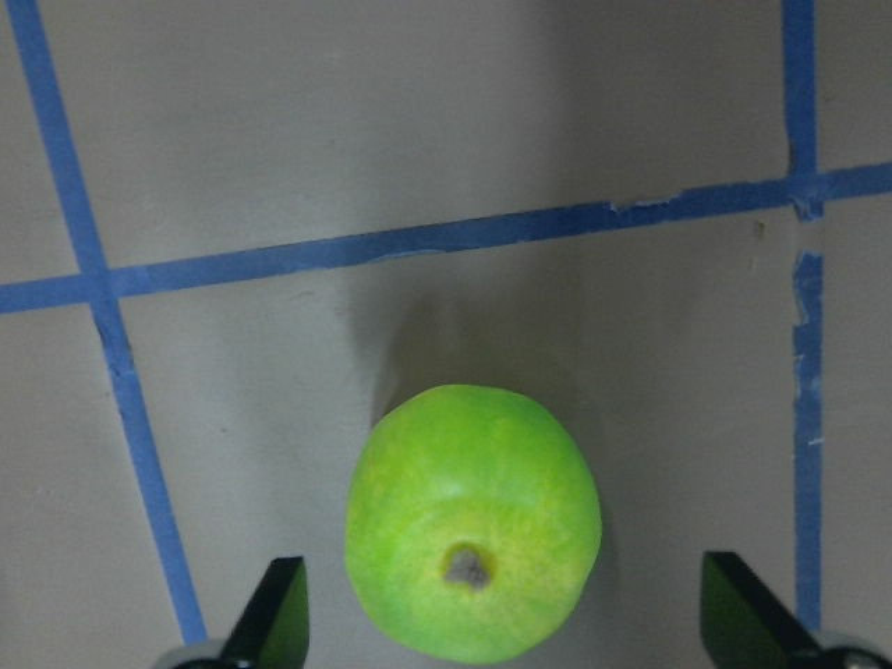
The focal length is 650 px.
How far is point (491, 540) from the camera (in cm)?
17.0
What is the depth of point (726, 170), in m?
0.209
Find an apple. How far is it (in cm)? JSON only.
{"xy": [471, 533], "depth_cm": 17.0}
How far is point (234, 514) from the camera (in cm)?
24.3
